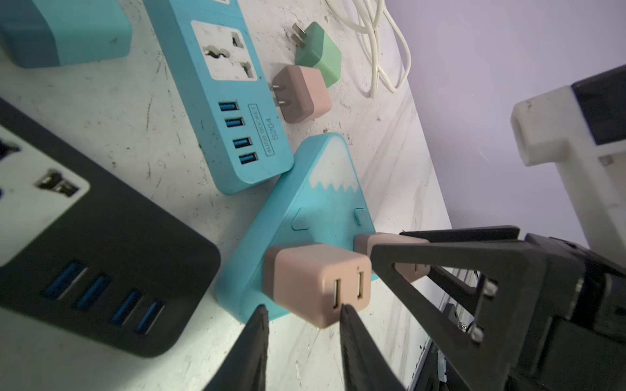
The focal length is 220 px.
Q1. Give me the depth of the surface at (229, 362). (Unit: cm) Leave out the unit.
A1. 6.4

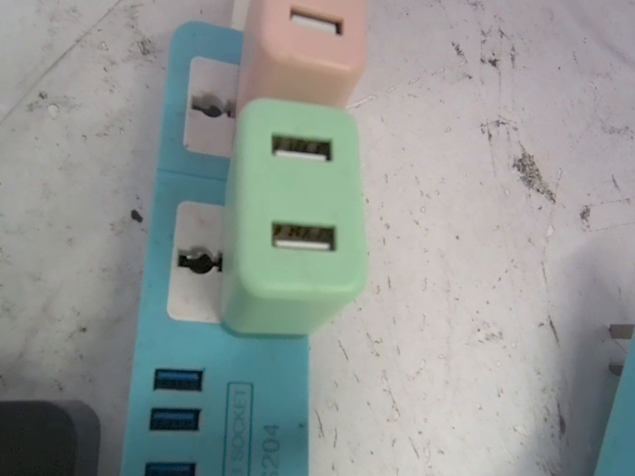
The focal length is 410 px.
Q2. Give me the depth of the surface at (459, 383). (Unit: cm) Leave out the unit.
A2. 16.5

